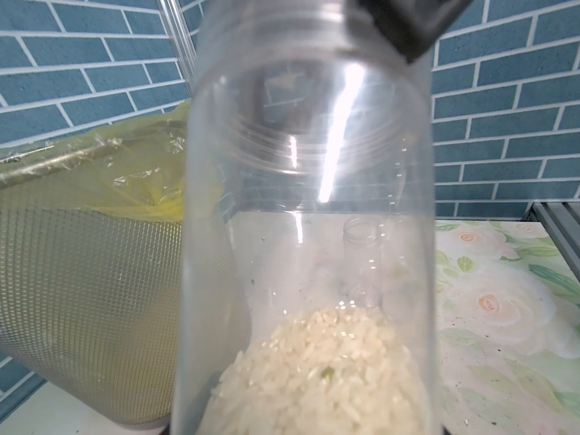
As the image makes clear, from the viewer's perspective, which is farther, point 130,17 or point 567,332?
point 130,17

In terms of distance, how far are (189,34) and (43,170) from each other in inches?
23.70

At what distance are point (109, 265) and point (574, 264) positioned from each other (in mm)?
578

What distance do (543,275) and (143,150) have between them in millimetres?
521

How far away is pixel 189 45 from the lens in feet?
2.03

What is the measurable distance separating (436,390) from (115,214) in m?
0.34

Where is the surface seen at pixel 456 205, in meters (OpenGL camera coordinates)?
(0.380, 0.024, -0.539)

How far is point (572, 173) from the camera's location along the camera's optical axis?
424mm

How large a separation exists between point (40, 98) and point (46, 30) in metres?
0.10

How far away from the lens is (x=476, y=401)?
0.23 metres

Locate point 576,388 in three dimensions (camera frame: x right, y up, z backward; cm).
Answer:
(29.0, -16.0, -22.1)

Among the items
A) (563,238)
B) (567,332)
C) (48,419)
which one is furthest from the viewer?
(563,238)

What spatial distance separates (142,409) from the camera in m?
0.25

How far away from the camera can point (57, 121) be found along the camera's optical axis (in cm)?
43.2

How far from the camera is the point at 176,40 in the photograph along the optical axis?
608 millimetres

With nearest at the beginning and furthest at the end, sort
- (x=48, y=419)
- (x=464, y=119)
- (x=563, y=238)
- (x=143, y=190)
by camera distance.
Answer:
(x=143, y=190) → (x=48, y=419) → (x=563, y=238) → (x=464, y=119)

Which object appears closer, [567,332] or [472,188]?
[567,332]

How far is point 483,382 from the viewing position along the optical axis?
0.24 metres

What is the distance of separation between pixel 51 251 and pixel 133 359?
112mm

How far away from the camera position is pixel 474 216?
0.53 m

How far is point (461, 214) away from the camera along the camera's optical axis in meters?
0.54

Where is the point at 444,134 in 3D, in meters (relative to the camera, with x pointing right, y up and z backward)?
(0.314, 0.155, -0.486)

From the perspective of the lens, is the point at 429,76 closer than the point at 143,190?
No
